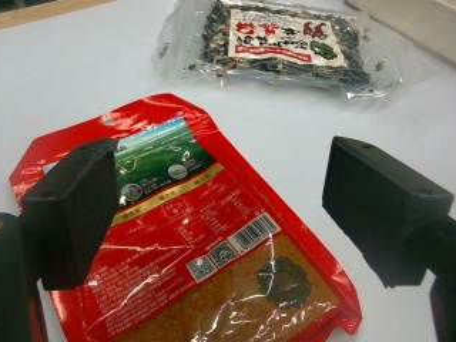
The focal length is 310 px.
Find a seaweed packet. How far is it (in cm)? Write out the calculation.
Position in the image: (281, 43)
Edge pixels: (162, 31), (395, 61)
Span in pixels = sqrt((395 - 162)**2 + (61 - 31)**2) = 235 px
Actual span ~ 25.0 cm
Depth = focal length * actual span / span in pixels = 310 * 25.0 / 235 = 33.0 cm
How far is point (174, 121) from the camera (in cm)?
25.4
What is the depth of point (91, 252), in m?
0.084
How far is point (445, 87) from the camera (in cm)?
32.8
